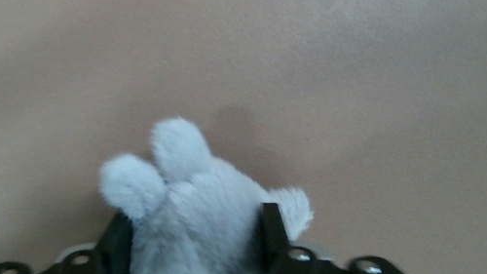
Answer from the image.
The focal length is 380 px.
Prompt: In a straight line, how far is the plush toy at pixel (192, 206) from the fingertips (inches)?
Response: 0.5 in

